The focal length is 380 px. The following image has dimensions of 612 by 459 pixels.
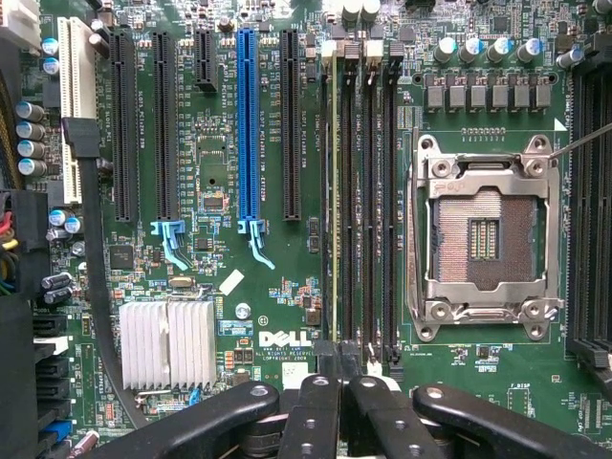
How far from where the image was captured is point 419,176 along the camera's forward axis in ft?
0.611

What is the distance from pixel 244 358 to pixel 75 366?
0.293 ft

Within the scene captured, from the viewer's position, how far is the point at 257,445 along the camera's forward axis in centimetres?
9.3

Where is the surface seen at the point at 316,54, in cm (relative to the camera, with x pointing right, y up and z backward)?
(0.6, 9.0, -18.6)

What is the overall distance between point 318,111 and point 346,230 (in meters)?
0.061

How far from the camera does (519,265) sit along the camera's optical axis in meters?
0.188

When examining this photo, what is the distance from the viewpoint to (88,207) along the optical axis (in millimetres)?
176

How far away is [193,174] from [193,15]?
7.9 centimetres

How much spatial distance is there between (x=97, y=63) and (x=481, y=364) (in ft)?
0.812

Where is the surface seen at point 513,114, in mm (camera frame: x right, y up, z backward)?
(104, 60, -187)

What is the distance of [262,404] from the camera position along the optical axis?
0.094 m

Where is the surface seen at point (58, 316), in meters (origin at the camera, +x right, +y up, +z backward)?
(-0.125, -0.042, -0.190)

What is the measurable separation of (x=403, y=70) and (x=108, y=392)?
22.4 centimetres

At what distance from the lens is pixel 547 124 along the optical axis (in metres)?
0.187

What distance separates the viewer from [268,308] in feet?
0.630

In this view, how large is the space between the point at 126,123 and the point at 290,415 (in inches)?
6.23

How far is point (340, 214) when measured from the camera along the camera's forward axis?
0.187m

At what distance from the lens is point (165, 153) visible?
18.4 centimetres
